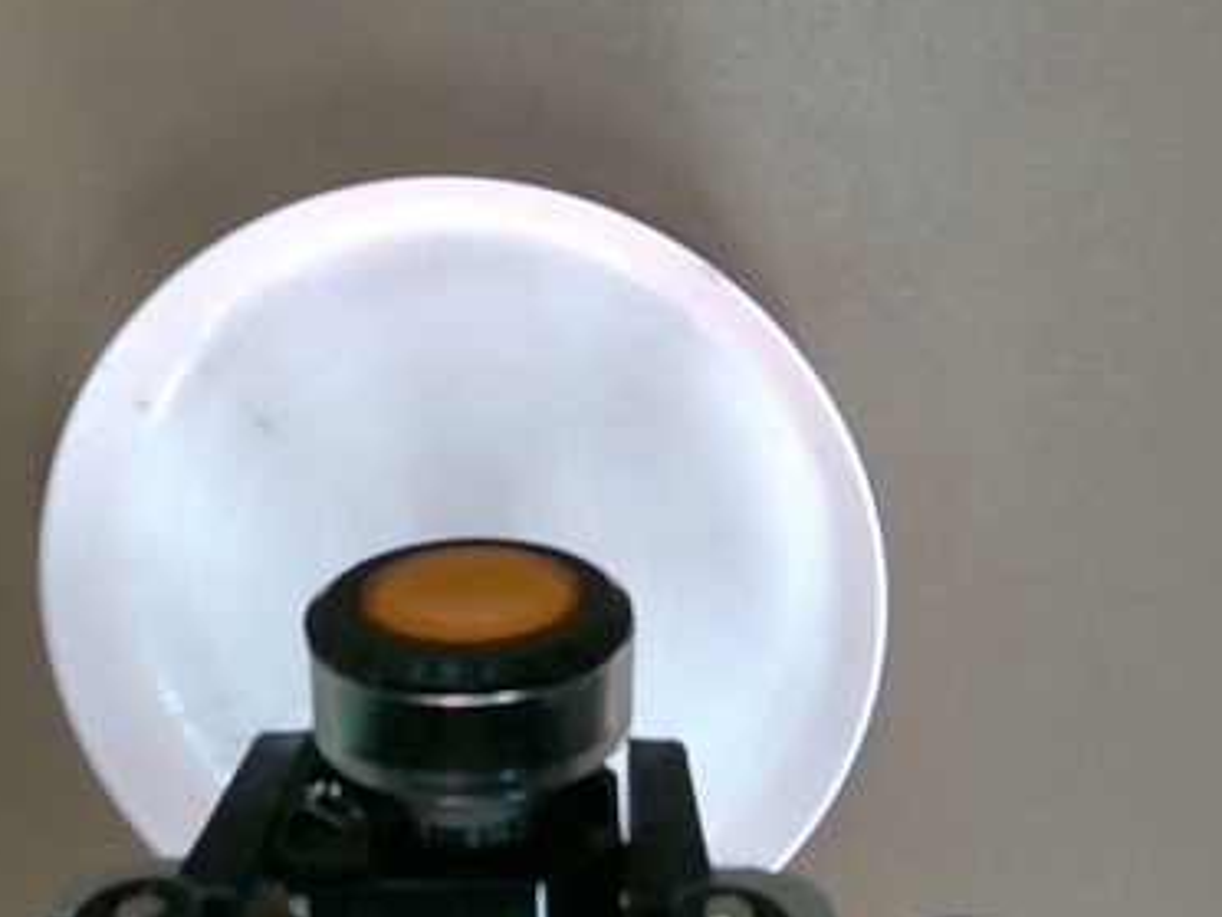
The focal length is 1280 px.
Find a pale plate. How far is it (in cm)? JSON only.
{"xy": [402, 363], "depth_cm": 27.4}
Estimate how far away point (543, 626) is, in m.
0.132
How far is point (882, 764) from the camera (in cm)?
28.8
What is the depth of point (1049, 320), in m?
0.270
